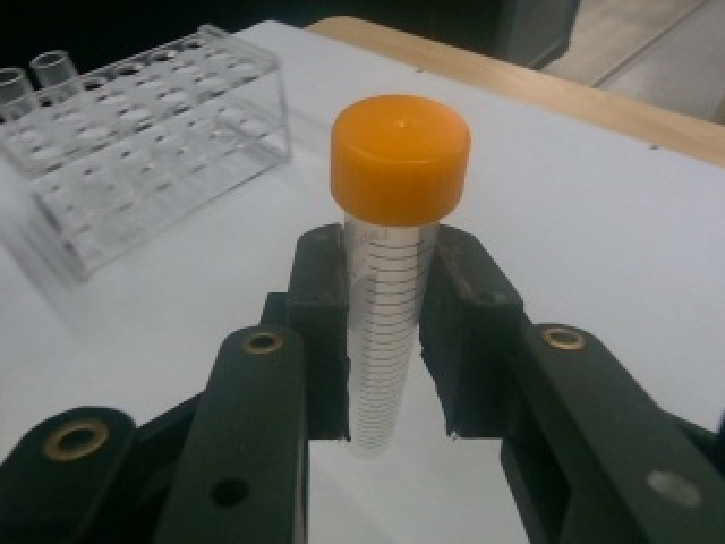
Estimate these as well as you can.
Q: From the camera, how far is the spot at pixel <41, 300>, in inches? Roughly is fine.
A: Close to 10 inches.
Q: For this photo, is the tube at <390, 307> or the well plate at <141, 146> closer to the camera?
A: That's the tube.
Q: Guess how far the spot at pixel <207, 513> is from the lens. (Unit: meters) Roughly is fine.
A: Roughly 0.04 meters.
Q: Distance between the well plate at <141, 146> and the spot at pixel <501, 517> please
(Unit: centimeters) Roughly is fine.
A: Approximately 24 centimeters.
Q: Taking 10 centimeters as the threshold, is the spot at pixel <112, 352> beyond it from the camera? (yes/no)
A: Yes.
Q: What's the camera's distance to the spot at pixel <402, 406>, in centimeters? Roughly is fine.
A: Looks like 21 centimeters.
